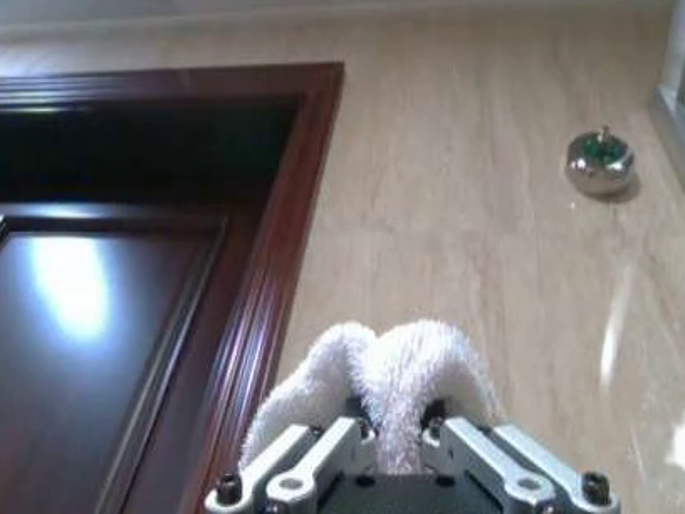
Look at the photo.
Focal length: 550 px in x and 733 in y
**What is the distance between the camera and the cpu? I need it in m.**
This photo doesn't show any cpu.

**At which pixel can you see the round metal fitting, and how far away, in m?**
x=600, y=160, 0.730 m

